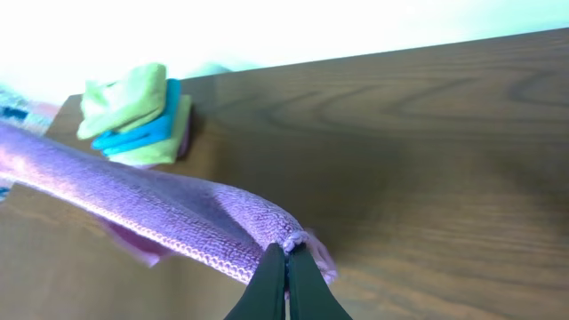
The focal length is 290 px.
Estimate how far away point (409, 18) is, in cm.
40.0
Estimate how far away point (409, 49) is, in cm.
42.2
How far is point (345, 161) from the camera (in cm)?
38.2
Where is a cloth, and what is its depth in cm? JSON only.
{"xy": [121, 105], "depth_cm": 47.4}
